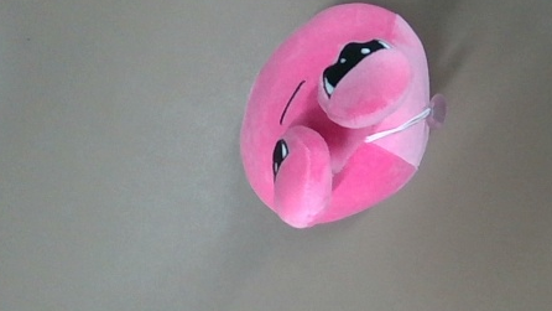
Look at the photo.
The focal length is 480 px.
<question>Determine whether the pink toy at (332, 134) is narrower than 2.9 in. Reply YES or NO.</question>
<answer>NO</answer>
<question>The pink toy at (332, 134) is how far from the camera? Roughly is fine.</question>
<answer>12 in</answer>
